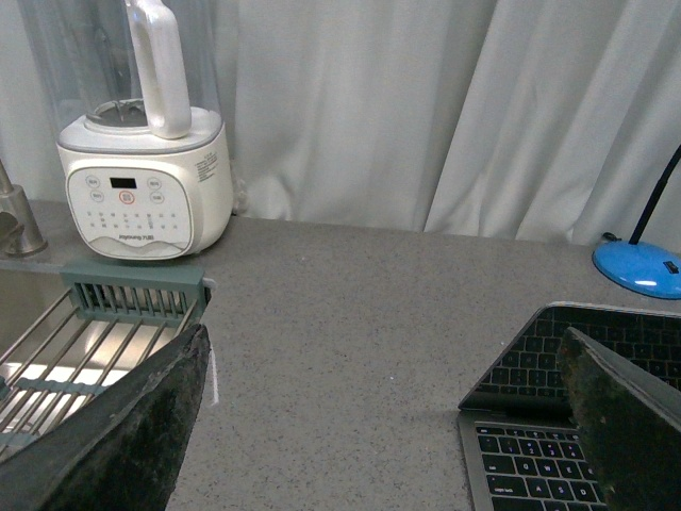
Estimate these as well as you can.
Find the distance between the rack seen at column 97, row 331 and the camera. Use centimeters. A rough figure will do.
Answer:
about 57 centimeters
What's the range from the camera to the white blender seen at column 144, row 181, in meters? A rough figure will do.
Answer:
about 0.52 meters
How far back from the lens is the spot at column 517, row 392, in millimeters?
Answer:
about 378 millimeters
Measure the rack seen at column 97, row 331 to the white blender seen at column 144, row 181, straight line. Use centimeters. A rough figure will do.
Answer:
about 22 centimeters
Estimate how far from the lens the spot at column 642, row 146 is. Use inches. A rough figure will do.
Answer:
about 25 inches
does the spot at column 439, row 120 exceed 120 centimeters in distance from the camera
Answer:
no
